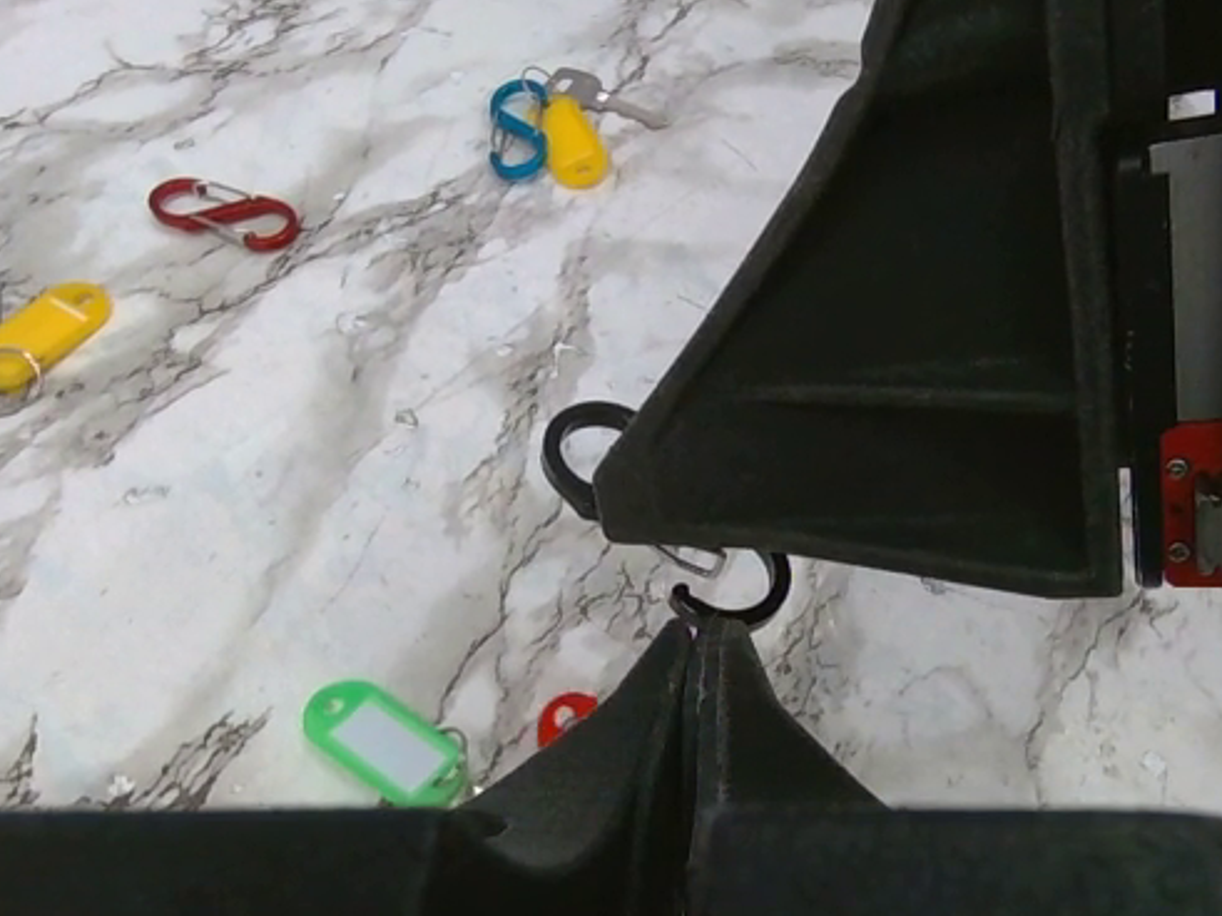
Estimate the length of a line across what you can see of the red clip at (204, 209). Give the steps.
True size ≈ 5.4 cm
Opposite edges: (150, 195), (297, 233)
Size in the image = √((297 − 150)² + (233 − 195)²) = 152 px
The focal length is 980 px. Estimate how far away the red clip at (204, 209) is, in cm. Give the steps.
Distance = focal length × true size ÷ size in the image = 980 × 5.4 ÷ 152 = 34.8 cm
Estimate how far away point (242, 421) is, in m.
0.308
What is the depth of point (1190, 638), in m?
0.316
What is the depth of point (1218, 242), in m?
0.095
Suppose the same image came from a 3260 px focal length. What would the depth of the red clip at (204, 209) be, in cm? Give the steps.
Distance = focal length × true size ÷ size in the image = 3260 × 5.4 ÷ 152 = 115.8 cm
